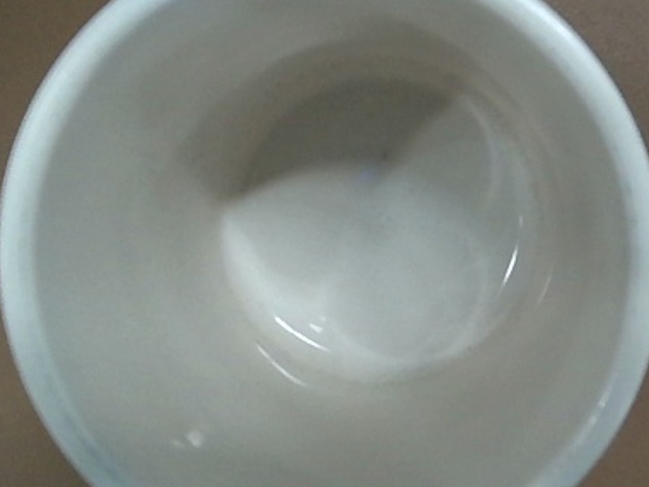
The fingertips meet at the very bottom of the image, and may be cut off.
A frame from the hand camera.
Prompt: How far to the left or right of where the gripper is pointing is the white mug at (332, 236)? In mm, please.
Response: 12 millimeters left, roughly.

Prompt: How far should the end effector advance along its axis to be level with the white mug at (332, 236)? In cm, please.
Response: The white mug at (332, 236) is 1.8 centimeters ahead.

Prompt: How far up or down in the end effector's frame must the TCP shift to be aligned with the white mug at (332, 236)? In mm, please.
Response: Move the gripper 54 millimeters up.

